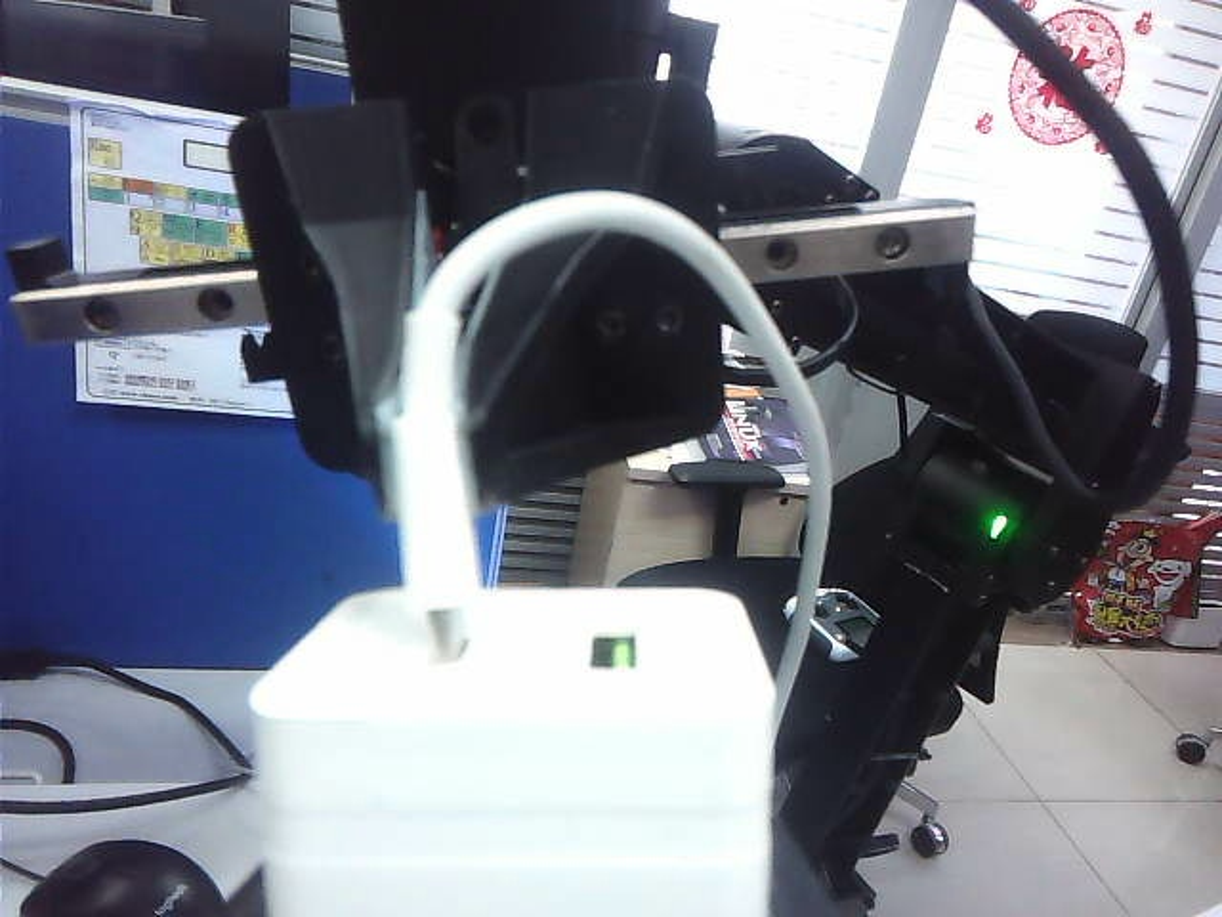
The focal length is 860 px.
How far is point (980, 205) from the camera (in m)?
1.963
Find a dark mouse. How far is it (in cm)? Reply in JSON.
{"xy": [117, 877], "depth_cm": 46.8}
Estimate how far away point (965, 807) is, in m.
1.775
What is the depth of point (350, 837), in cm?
7.1
